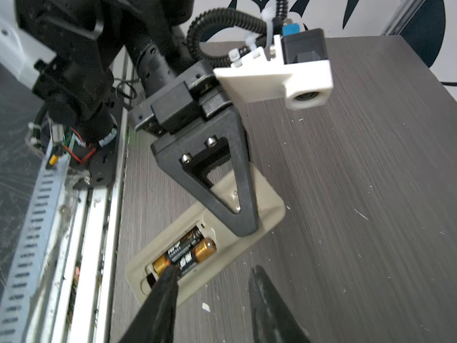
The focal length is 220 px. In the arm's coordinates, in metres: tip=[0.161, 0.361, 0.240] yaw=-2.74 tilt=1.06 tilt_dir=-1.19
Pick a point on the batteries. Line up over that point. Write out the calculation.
Batteries: pixel (184, 249)
Going straight down, the gripper lands at: (204, 298)
Offset right in the picture ≈ -0.018 m
Offset up in the picture ≈ 0.024 m
Picture right, in the arm's axes = (cos(yaw), sin(yaw)) = (cos(-2.74), sin(-2.74)) = (-0.920, -0.391)
Picture up, in the arm's axes = (-sin(yaw), cos(yaw)) = (0.391, -0.920)
Move = offset right * picture right + offset up * picture up = -0.018 * (-0.920, -0.391) + 0.024 * (0.391, -0.920) = (0.026, -0.015) m
Target = tip + move = (0.161, 0.361) + (0.026, -0.015) = (0.187, 0.346) m
Length of the move = sqrt(0.026^2 + (-0.015)^2) = 0.030 m
Lined up before the move (within 0.02 m)? 0.030 >= 0.02, so no
